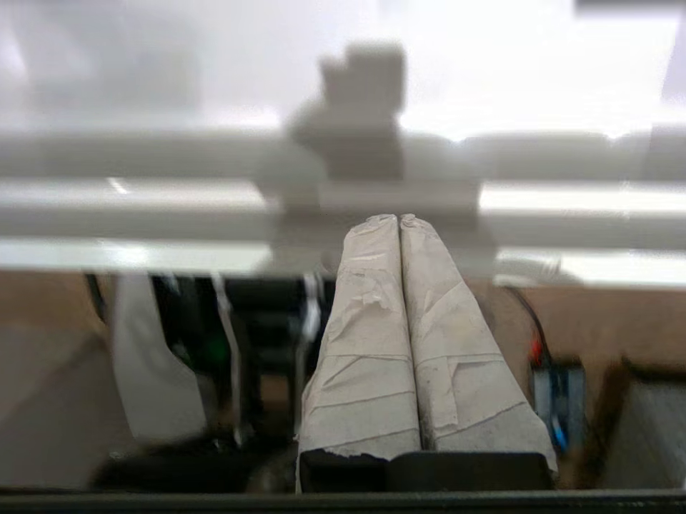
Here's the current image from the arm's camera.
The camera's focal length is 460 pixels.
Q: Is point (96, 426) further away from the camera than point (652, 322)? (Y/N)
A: Y
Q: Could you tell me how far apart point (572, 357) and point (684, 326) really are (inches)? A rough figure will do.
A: about 8 in
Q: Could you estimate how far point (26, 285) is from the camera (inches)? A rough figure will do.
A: about 43 in
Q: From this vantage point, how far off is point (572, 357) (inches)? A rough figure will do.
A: about 36 in
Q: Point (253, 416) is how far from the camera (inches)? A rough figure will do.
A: about 30 in
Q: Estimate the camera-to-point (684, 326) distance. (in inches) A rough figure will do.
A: about 33 in
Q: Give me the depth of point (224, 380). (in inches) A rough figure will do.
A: about 31 in
